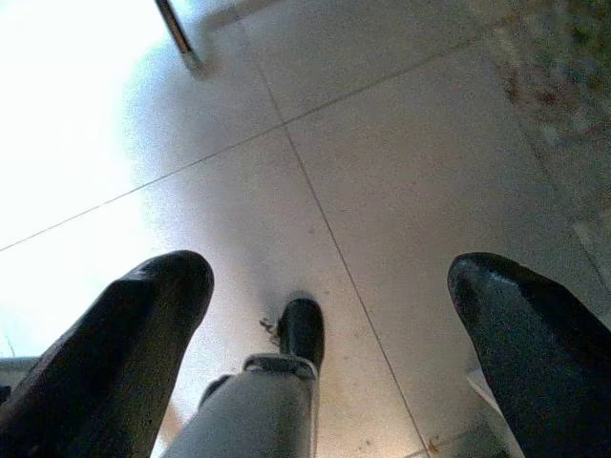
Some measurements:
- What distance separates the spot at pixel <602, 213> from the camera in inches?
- Roughly 24.3 inches
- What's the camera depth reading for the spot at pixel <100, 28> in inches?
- Roughly 25.3 inches
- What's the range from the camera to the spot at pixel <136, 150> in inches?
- Roughly 25.1 inches
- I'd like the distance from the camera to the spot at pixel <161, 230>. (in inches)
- Roughly 24.9 inches
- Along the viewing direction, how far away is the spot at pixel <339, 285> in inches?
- Roughly 24.3 inches
